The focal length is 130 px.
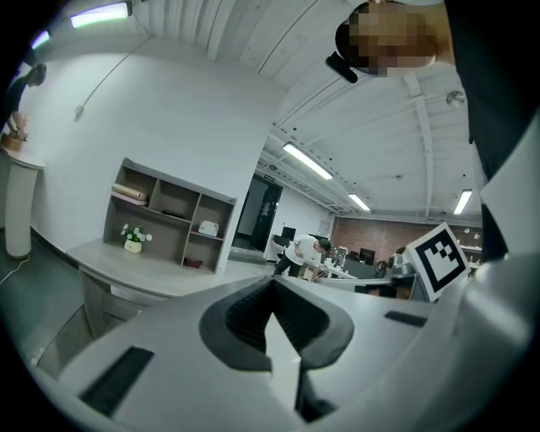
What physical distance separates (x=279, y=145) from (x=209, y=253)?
95.45 inches

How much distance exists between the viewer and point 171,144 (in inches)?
30.18

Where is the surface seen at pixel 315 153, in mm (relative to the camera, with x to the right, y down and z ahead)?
(959, -1297, 2415)

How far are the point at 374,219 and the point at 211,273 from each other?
5.554 m

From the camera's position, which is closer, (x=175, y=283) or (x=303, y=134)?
(x=175, y=283)

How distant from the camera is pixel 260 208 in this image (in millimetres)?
4801

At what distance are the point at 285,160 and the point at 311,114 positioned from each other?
4.739 ft

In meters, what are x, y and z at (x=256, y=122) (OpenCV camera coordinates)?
(-0.133, -0.909, 1.086)

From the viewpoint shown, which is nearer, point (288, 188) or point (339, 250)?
point (339, 250)

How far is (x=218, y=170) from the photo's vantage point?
969 mm

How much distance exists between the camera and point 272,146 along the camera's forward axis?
255.3cm

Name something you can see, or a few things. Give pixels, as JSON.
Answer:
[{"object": "desk", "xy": [127, 270]}]

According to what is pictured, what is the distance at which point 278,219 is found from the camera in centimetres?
441.2

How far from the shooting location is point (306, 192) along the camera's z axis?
14.724 feet

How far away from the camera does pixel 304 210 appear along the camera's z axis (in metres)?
4.879

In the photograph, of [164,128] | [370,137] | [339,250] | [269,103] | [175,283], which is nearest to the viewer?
[175,283]

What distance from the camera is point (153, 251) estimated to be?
2.462 feet

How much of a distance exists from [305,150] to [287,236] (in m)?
2.428
